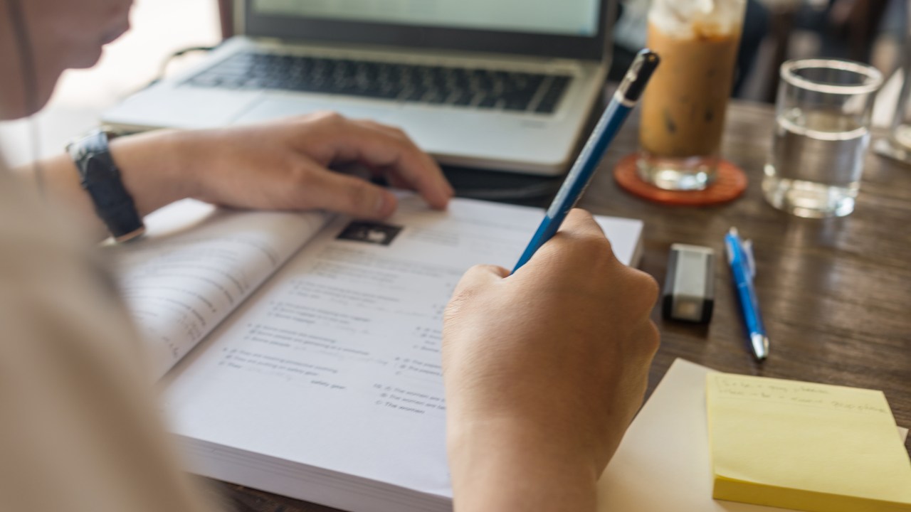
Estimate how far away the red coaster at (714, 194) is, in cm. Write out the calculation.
Endpoints: (613, 176), (747, 186)
Actual size ≈ 13.7 cm
Size in pixels = sqrt((747 - 613)^2 + (186 - 176)^2) = 134 px
Focal length ≈ 750 px
Depth = focal length * actual size / size in pixels = 750 * 13.7 / 134 = 76.7 cm
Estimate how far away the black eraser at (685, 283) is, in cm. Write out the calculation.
Endpoints: (688, 244), (688, 321)
Actual size ≈ 6.0 cm
Size in pixels = 321 - 244 = 77 px
Depth = focal length * actual size / size in pixels = 750 * 6.0 / 77 = 58.4 cm
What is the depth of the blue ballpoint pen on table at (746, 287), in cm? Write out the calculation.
Endpoints: (732, 227), (763, 360)
Actual size ≈ 10.7 cm
Size in pixels = sqrt((763 - 732)^2 + (360 - 227)^2) = 137 px
Depth = focal length * actual size / size in pixels = 750 * 10.7 / 137 = 58.6 cm
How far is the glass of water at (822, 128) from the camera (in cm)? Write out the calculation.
Endpoints: (834, 59), (808, 217)
Actual size ≈ 15.0 cm
Size in pixels = sqrt((834 - 808)^2 + (217 - 59)^2) = 160 px
Depth = focal length * actual size / size in pixels = 750 * 15.0 / 160 = 70.3 cm
